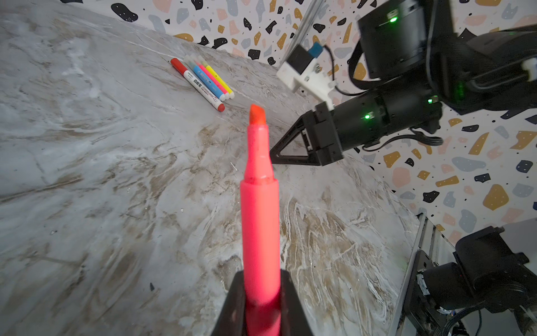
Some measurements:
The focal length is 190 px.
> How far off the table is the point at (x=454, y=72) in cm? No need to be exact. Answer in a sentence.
The point at (x=454, y=72) is 24 cm above the table.
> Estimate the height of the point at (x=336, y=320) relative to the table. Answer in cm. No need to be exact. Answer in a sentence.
The point at (x=336, y=320) is 0 cm above the table.
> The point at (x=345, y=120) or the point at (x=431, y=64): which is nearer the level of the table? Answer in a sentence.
The one that's lower is the point at (x=345, y=120).
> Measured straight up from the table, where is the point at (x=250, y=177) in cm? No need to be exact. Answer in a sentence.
Measured up from the table, the point at (x=250, y=177) is at 17 cm.
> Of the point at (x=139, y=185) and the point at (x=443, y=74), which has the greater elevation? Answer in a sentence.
Of the point at (x=139, y=185) and the point at (x=443, y=74), the point at (x=443, y=74) is higher.
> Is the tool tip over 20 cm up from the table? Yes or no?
no
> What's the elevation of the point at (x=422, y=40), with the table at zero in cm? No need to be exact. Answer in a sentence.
The point at (x=422, y=40) is 24 cm above the table.
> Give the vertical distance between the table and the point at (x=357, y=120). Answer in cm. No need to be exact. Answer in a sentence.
Measured up from the table, the point at (x=357, y=120) is at 16 cm.
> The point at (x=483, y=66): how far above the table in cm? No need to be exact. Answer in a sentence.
Relative to the table, the height of the point at (x=483, y=66) is 25 cm.
